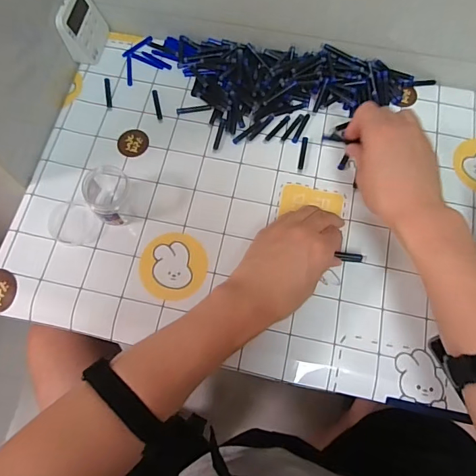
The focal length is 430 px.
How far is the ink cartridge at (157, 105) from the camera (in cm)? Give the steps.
Edges: (153, 89), (160, 121)
Physical size ~ 4.4 cm
Size in pixels = sqrt((160 - 153)**2 + (121 - 89)**2) = 33 px
Distance = focal length * physical size / size in pixels = 430 * 4.4 / 33 = 57.3 cm
